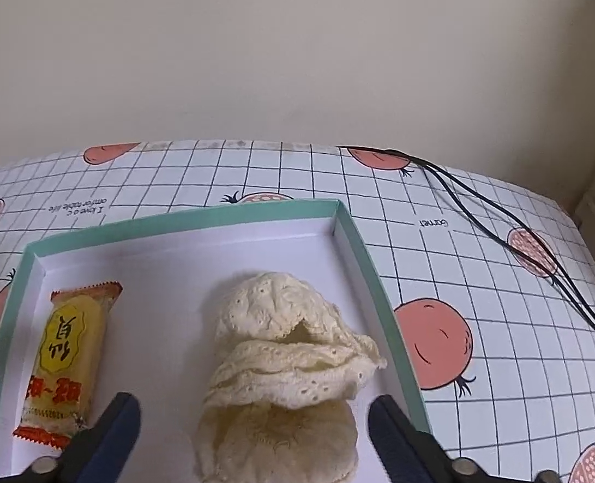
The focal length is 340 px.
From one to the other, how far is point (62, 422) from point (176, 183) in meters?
0.218

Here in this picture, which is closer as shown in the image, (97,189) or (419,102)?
(97,189)

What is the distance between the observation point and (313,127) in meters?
0.382

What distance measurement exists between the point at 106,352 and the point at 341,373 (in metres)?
0.134

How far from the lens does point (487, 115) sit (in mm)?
342

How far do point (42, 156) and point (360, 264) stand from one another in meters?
0.392

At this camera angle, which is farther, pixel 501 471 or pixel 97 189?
pixel 97 189

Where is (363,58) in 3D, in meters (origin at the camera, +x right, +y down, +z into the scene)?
(0.076, -0.200, 0.320)

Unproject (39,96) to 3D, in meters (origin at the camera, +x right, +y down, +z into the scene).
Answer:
(-0.327, -0.218, 0.322)

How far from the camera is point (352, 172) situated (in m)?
0.307

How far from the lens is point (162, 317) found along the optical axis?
0.183 meters

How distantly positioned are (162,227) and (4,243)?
0.588 feet

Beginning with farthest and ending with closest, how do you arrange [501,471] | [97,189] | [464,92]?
[464,92], [97,189], [501,471]

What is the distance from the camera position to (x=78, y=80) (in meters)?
0.318

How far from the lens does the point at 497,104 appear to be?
0.330 meters

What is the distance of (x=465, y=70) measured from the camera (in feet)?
1.017

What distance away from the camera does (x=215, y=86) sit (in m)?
0.346

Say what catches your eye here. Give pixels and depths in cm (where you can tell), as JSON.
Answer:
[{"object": "cream lace scrunchie", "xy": [278, 390]}, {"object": "snack packet", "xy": [71, 357], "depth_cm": 13.3}, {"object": "teal-rimmed tray", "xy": [185, 218], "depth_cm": 21.2}]
